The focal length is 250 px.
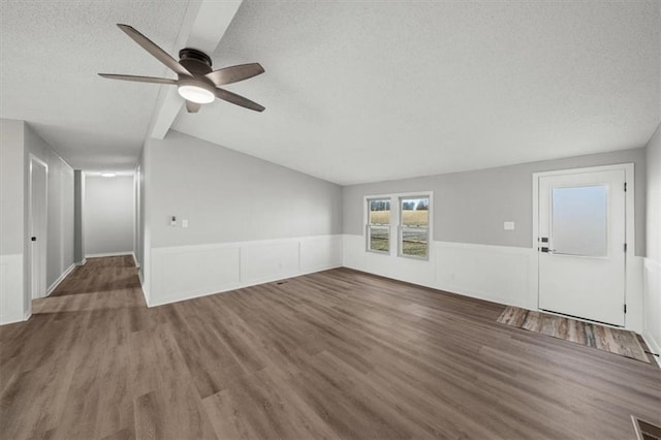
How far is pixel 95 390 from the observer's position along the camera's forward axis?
6.64 feet

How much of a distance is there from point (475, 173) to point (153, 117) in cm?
523

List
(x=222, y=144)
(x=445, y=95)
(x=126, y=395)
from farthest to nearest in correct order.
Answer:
(x=222, y=144), (x=445, y=95), (x=126, y=395)

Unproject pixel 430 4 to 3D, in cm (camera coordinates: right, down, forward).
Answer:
(66, -142, 164)

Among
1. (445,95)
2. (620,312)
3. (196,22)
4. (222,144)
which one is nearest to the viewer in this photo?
(196,22)

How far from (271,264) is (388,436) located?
4.23m

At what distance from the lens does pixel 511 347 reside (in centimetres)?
273

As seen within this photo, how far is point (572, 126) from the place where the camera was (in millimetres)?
2801

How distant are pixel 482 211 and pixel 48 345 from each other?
6204mm

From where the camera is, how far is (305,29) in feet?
6.40

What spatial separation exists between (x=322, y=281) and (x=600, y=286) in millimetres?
4378

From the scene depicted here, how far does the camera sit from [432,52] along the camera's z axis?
2.02m

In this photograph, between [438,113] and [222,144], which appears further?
[222,144]

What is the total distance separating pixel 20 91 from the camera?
2.68m

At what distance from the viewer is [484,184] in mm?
4363

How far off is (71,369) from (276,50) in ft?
11.4

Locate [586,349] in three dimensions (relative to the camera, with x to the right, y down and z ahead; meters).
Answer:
(2.78, 1.41, 2.71)

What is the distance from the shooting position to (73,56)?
2209 mm

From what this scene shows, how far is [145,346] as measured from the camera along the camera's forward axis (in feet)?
8.94

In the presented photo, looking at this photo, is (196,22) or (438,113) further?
(438,113)

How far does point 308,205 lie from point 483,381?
4828mm

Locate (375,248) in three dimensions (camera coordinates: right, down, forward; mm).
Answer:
(1152, 729, 6379)
